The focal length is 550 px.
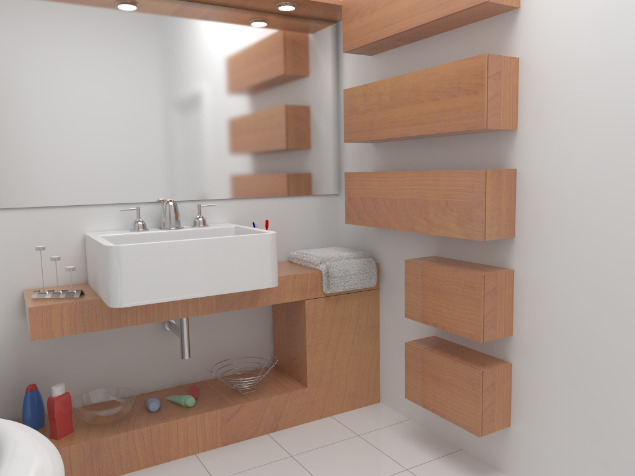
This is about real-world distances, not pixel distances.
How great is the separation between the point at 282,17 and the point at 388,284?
1.40 m

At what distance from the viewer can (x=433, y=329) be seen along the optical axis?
238cm

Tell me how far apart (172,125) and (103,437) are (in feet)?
4.36

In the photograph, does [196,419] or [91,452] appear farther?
[196,419]

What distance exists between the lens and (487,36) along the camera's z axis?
201cm

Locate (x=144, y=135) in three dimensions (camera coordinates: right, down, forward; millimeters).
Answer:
(-759, -449, 2408)

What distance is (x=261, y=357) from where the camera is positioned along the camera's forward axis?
2.81 m

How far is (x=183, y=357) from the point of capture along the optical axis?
2.34 meters

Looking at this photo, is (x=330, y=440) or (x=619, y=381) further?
(x=330, y=440)

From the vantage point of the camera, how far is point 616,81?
63.5 inches

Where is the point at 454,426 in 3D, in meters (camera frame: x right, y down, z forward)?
(0.58, 0.80, 2.32)

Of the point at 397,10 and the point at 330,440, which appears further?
the point at 330,440

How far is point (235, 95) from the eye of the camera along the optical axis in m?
2.60

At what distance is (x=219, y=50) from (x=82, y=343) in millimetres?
1447

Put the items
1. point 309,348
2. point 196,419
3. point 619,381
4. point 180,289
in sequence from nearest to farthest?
point 619,381 < point 180,289 < point 196,419 < point 309,348

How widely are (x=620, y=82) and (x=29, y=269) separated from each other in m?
2.23

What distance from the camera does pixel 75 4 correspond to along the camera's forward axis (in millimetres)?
2226

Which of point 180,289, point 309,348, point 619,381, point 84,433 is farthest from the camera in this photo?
point 309,348

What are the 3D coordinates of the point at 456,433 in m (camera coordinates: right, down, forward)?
(0.58, 0.82, 2.31)

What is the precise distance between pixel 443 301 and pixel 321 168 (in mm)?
1097

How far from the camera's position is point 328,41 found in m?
2.83

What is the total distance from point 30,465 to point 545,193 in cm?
164

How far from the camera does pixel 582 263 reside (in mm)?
1751
